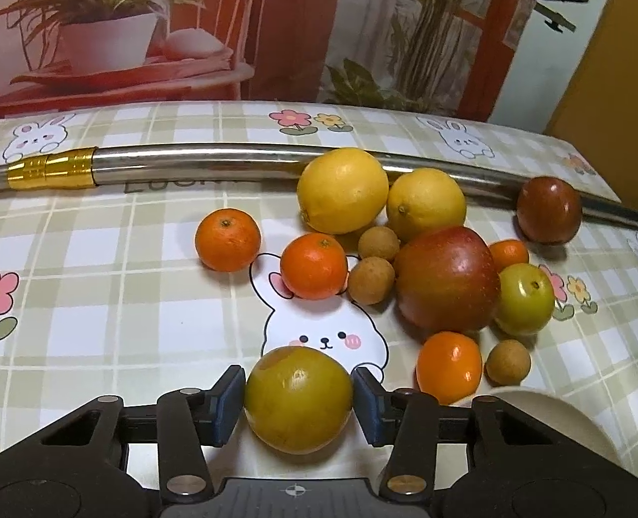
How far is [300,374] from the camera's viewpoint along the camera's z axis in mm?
135

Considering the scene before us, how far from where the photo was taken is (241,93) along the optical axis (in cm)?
54.7

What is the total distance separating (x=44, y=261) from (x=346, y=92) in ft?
1.79

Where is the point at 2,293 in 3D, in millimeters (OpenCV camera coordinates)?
(-195, 17, 171)

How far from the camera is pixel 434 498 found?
5.6cm

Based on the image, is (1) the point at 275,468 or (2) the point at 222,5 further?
(2) the point at 222,5

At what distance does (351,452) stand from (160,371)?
0.10 meters

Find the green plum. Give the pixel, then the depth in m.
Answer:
(299, 401), 0.131 m

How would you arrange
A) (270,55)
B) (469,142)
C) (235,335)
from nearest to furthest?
(235,335), (469,142), (270,55)

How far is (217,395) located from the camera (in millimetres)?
109

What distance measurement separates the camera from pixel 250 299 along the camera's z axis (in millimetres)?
209

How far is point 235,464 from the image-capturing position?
0.15 meters

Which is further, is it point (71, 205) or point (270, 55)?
point (270, 55)

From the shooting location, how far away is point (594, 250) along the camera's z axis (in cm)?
32.8

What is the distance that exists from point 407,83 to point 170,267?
567mm

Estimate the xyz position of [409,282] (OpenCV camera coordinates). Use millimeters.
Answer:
(48, 12, 197)

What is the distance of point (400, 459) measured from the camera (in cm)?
6.8

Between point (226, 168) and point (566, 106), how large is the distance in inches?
24.45

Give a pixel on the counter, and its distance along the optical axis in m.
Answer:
[78,273], 0.194 m
